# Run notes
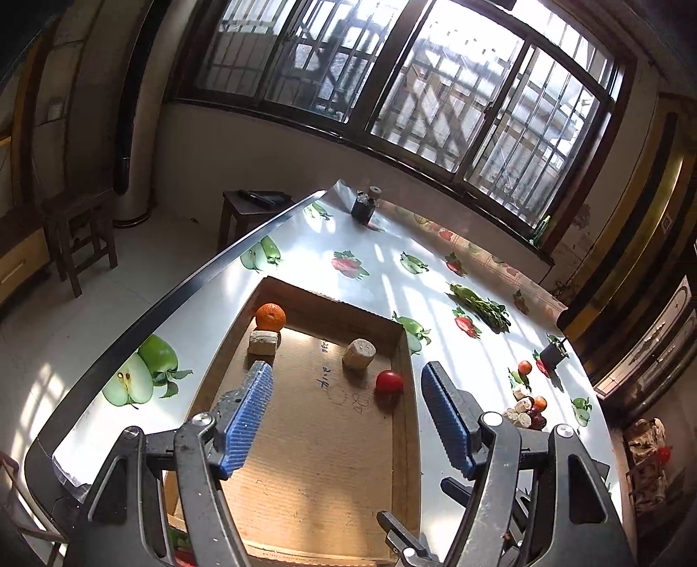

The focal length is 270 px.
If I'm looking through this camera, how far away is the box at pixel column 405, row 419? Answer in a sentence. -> From the lens, the box at pixel column 405, row 419 is about 26.1 cm away.
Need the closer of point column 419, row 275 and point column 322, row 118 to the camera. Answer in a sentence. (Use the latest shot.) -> Comparing point column 419, row 275 and point column 322, row 118, the smaller distance from the camera belongs to point column 419, row 275.
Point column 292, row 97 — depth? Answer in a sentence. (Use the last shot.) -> By my estimate, point column 292, row 97 is 122.8 cm from the camera.
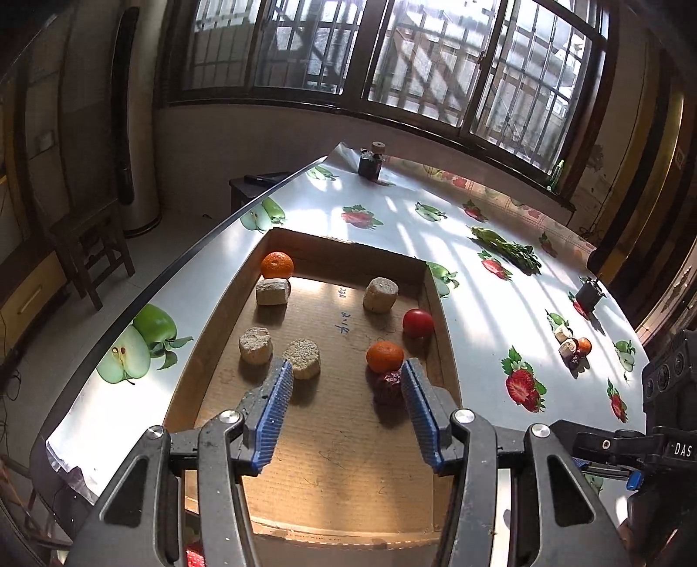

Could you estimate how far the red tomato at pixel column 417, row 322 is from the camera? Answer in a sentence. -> The camera is separated from the red tomato at pixel column 417, row 322 by 25.9 cm.
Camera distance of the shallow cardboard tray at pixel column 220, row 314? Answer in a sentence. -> The photo places the shallow cardboard tray at pixel column 220, row 314 at a depth of 21.1 cm.
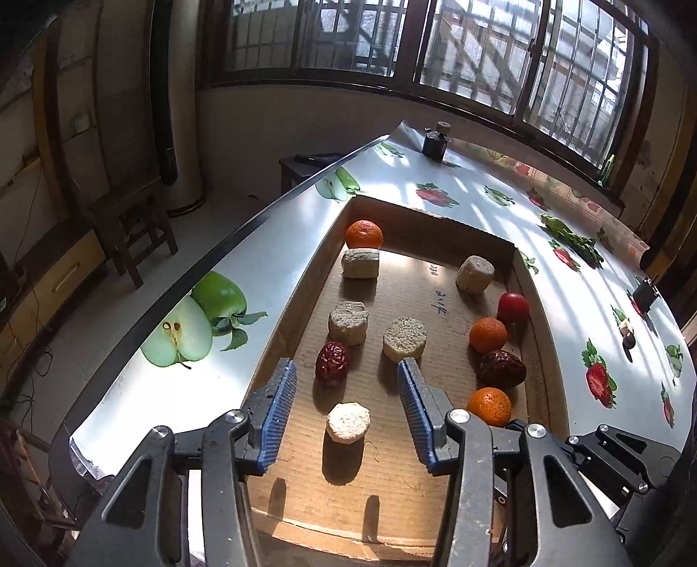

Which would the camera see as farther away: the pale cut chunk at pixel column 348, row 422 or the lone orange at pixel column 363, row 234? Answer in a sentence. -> Of the pair the pale cut chunk at pixel column 348, row 422 and the lone orange at pixel column 363, row 234, the one farther out is the lone orange.
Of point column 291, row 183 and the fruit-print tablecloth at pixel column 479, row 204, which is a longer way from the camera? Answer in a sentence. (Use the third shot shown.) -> Of the two, point column 291, row 183 and the fruit-print tablecloth at pixel column 479, row 204, the farther is point column 291, row 183.
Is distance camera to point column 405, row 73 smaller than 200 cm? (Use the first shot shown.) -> Yes
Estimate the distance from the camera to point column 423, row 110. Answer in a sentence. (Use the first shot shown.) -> Point column 423, row 110 has a depth from the camera of 112.6 cm.
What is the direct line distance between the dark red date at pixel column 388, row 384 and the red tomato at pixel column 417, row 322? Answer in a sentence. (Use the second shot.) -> The segment joining the dark red date at pixel column 388, row 384 and the red tomato at pixel column 417, row 322 has a length of 8.0 cm.
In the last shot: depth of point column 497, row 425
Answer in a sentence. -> From where the picture was taken, point column 497, row 425 is about 13.3 cm away.
